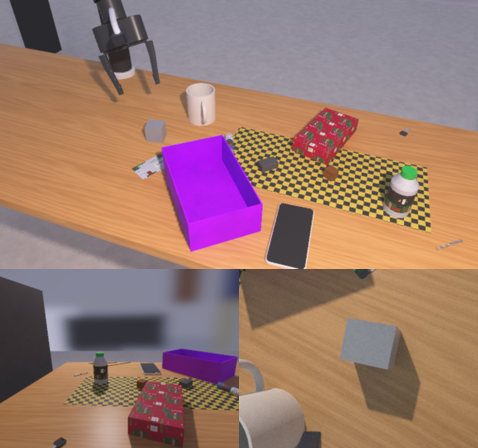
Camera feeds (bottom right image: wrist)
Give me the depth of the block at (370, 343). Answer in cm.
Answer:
about 22.8 cm
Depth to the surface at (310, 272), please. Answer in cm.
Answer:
about 29.2 cm
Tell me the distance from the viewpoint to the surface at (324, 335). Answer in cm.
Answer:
about 28.8 cm
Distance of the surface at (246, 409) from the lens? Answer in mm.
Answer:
about 218 mm
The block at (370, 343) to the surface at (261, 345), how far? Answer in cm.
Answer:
about 15.3 cm
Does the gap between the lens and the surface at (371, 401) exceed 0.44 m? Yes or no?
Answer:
no
